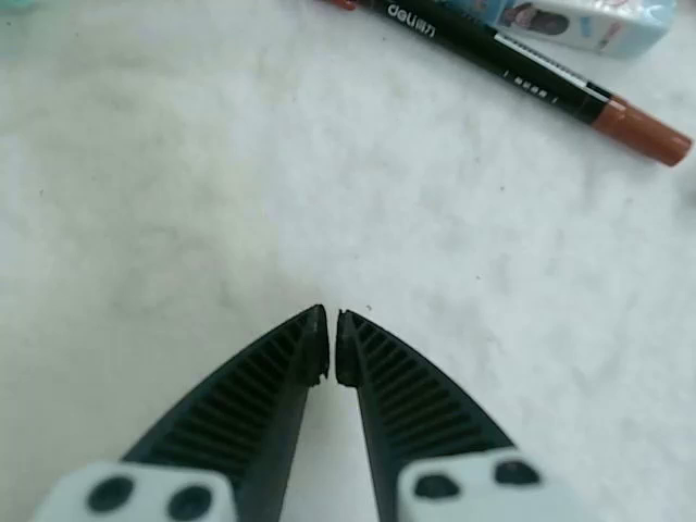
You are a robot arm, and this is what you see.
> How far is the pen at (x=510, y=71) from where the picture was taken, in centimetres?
16.7 centimetres.
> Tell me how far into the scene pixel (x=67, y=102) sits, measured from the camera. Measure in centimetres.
17.1 centimetres.
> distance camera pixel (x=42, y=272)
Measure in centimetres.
16.1 centimetres.
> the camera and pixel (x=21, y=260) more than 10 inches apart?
No.
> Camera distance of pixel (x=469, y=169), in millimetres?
167 millimetres.
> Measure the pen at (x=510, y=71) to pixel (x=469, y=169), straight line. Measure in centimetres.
3.6 centimetres.
